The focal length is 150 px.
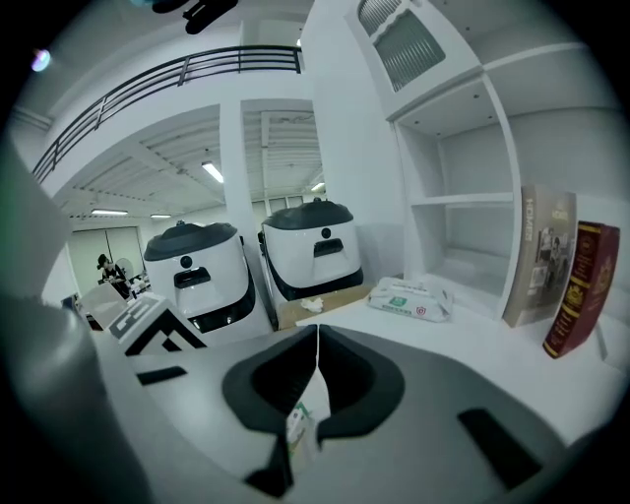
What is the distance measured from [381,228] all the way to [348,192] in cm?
42.9

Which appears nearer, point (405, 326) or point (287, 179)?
point (405, 326)

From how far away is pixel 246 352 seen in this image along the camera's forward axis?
0.205 ft

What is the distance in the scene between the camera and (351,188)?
1.052m

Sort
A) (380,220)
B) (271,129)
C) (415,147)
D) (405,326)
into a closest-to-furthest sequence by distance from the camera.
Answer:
(405,326), (415,147), (380,220), (271,129)

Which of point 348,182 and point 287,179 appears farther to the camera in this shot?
point 287,179

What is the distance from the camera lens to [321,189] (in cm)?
378.3

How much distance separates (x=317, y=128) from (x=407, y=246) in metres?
1.600

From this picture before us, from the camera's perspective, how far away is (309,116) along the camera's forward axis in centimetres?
175.5

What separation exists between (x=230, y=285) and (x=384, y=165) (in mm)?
1014

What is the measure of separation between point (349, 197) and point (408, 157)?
775 mm

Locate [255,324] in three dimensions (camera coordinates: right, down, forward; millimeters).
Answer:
(-350, 416, 754)

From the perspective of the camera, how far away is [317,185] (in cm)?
369.1

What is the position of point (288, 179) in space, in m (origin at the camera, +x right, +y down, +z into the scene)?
(-0.768, -1.922, 3.747)

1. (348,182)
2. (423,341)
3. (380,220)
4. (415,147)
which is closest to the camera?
(423,341)

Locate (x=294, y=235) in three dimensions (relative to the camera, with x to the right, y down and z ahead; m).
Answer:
(-0.107, -0.071, 0.694)

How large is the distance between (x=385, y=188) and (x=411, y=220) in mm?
459

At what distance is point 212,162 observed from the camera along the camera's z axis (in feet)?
6.728

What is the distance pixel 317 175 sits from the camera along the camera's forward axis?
3.536 metres

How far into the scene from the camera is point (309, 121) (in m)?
1.876

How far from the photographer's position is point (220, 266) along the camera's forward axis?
2.039ft

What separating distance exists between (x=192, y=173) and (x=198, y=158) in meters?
0.673
